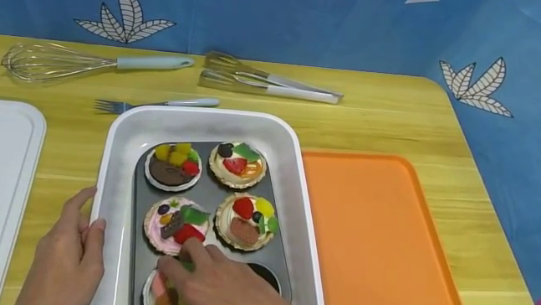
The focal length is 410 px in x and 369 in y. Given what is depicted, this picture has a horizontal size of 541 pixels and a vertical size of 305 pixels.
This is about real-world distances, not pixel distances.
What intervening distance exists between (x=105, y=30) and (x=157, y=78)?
12.1 cm

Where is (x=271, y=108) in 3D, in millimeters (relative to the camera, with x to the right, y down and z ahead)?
(1, -81, 664)

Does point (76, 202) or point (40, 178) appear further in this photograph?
point (40, 178)

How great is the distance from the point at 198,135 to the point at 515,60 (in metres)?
0.505

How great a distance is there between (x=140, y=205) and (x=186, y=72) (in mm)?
265

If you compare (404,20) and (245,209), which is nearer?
(245,209)

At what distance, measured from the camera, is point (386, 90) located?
0.737m

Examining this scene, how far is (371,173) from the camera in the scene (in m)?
0.645

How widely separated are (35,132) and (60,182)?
8.8cm

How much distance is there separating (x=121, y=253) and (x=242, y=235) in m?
0.149

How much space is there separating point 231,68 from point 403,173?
0.329 m

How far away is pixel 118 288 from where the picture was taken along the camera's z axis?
0.479m

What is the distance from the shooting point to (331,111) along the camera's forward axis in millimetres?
692

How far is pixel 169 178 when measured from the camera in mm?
502

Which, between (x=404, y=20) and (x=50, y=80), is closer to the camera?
(x=50, y=80)

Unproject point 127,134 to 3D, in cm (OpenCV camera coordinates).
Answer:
(-19.1, -2.7, 53.0)

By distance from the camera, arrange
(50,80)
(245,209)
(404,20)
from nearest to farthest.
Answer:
(245,209)
(50,80)
(404,20)

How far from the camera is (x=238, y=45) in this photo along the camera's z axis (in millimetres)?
670

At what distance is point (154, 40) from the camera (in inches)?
25.26

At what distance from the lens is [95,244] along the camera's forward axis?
1.373 feet

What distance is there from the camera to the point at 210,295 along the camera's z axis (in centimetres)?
38.2

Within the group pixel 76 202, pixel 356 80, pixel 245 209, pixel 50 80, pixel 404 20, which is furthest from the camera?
pixel 356 80

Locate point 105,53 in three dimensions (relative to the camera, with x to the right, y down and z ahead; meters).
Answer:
(-0.267, -0.178, 0.623)
